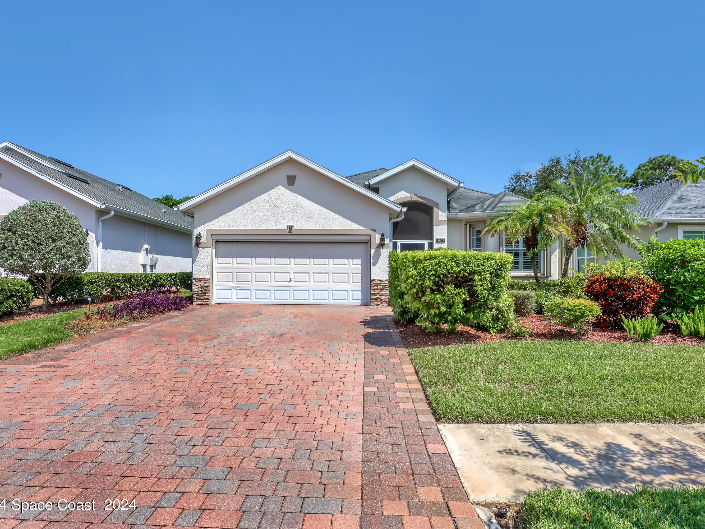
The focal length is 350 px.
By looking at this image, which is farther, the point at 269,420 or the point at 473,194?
the point at 473,194

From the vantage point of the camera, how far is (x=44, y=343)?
6.93 metres

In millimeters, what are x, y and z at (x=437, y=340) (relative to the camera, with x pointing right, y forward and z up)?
(1718, 7124, -1540)

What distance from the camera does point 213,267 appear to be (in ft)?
42.4

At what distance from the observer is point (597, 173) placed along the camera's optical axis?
31324 mm

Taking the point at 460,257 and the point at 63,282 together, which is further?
the point at 63,282

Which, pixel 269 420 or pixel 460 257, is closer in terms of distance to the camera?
pixel 269 420

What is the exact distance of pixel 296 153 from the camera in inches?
494

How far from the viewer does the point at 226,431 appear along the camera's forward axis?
3.48 metres

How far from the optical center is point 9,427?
3587mm

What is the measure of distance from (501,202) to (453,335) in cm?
1061

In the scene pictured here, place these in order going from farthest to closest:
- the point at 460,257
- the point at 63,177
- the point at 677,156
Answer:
the point at 677,156 → the point at 63,177 → the point at 460,257

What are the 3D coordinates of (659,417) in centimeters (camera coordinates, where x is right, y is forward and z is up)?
(320, 363, -160)

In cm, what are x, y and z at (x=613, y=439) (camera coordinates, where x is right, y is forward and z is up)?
(243, 325, -163)

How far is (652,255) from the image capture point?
839 centimetres

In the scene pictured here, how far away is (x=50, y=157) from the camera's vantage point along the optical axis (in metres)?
18.3

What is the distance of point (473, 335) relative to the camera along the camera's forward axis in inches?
287

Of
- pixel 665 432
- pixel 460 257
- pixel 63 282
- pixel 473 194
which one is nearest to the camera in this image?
pixel 665 432

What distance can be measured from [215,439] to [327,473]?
120 cm

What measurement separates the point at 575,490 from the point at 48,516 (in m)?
3.63

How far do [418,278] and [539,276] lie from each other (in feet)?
35.8

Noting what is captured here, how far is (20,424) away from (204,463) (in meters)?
2.26

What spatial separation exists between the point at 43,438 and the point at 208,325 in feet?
18.6
